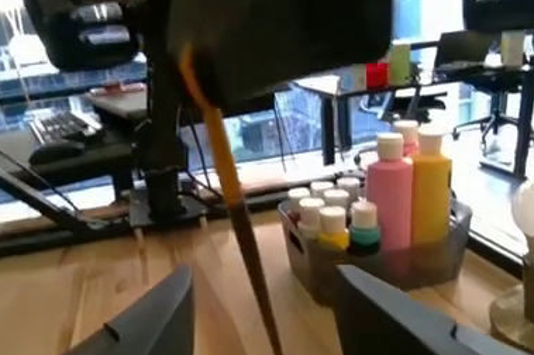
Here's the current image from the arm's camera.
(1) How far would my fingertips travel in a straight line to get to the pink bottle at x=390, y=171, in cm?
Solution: Something like 41.6 cm.
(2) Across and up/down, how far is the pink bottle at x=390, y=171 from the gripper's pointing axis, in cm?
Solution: Move 16.2 cm right and 8.3 cm down.
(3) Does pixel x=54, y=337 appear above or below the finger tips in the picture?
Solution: In the picture, pixel x=54, y=337 is below the finger tips.
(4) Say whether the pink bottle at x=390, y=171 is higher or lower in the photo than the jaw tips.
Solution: The pink bottle at x=390, y=171 is higher in the photo.
